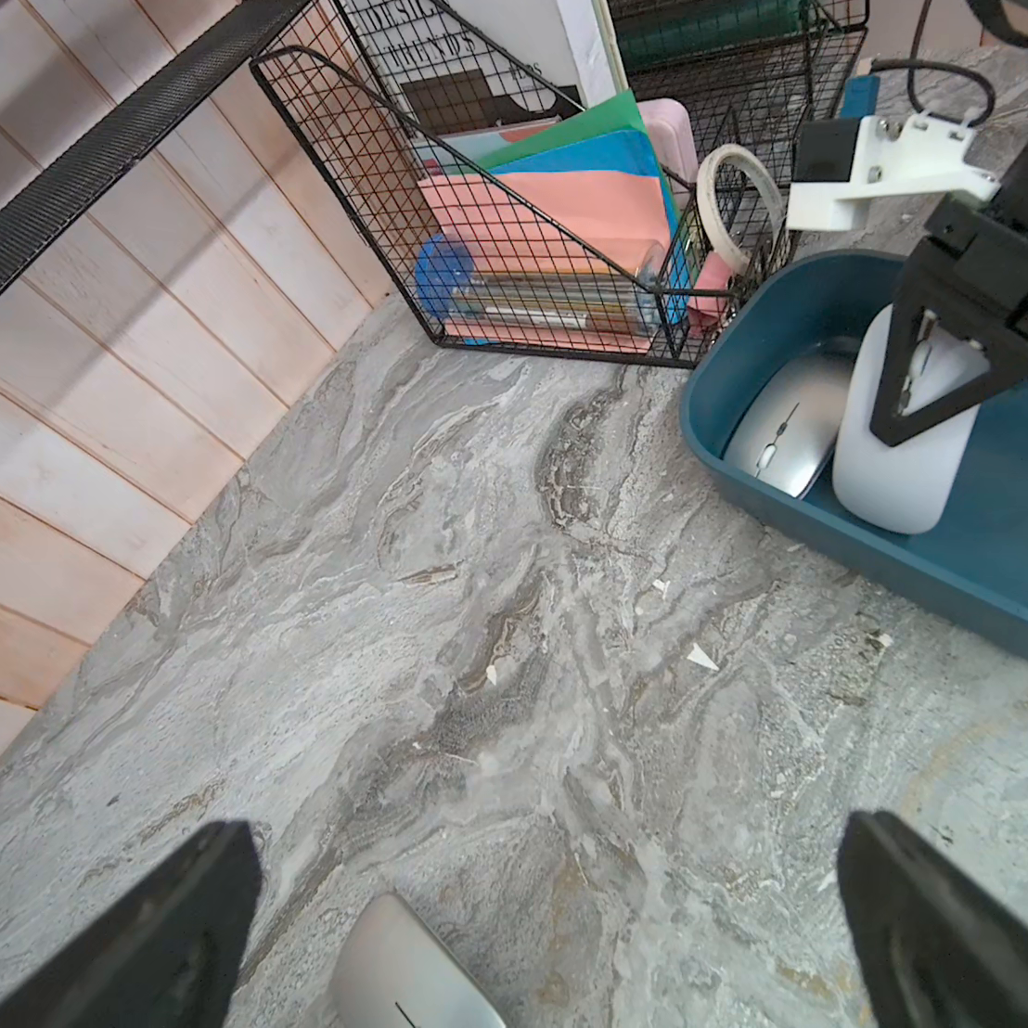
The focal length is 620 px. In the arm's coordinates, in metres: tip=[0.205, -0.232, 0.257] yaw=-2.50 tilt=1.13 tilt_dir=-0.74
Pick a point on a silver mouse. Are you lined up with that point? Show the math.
Silver mouse: at (777, 437)
Going straight down, the gripper lands at: (757, 920)
Error right in the picture ≈ 0.059 m
Error up in the picture ≈ 0.223 m
Picture right, in the arm's axes = (cos(yaw), sin(yaw)) = (cos(-2.50), sin(-2.50)) = (-0.801, -0.598)
Picture up, in the arm's axes = (-sin(yaw), cos(yaw)) = (0.598, -0.801)
Move = error right × picture right + error up × picture up = 0.059 × (-0.801, -0.598) + 0.223 × (0.598, -0.801) = (0.086, -0.214) m
New position = tip + move = (0.205, -0.232) + (0.086, -0.214) = (0.291, -0.446) m
Length of the move = √(0.086² + (-0.214)²) = 0.231 m
Lined up (within 0.02 m)? 0.231 ≥ 0.02, so no
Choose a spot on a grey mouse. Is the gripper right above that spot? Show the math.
Grey mouse: at (417, 964)
Going straight down, the gripper lands at: (757, 920)
Error right in the picture ≈ -0.162 m
Error up in the picture ≈ -0.014 m
Picture right, in the arm's axes = (cos(yaw), sin(yaw)) = (cos(-2.50), sin(-2.50)) = (-0.801, -0.598)
Picture up, in the arm's axes = (-sin(yaw), cos(yaw)) = (0.598, -0.801)
Move = error right × picture right + error up × picture up = -0.162 × (-0.801, -0.598) + (-0.014) × (0.598, -0.801) = (0.121, 0.108) m
New position = tip + move = (0.205, -0.232) + (0.121, 0.108) = (0.326, -0.124) m
Length of the move = √(0.121² + 0.108²) = 0.162 m
Lined up (within 0.02 m)? 0.162 ≥ 0.02, so no
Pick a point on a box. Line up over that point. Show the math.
Box: at (973, 603)
Going straight down, the gripper lands at: (757, 920)
Error right in the picture ≈ 0.117 m
Error up in the picture ≈ 0.101 m
Picture right, in the arm's axes = (cos(yaw), sin(yaw)) = (cos(-2.50), sin(-2.50)) = (-0.801, -0.598)
Picture up, in the arm's axes = (-sin(yaw), cos(yaw)) = (0.598, -0.801)
Move = error right × picture right + error up × picture up = 0.117 × (-0.801, -0.598) + 0.101 × (0.598, -0.801) = (-0.033, -0.151) m
New position = tip + move = (0.205, -0.232) + (-0.033, -0.151) = (0.172, -0.383) m
Length of the move = √((-0.033)² + (-0.151)²) = 0.155 m
Lined up before moving (within 0.02 m)? 0.155 ≥ 0.02, so no
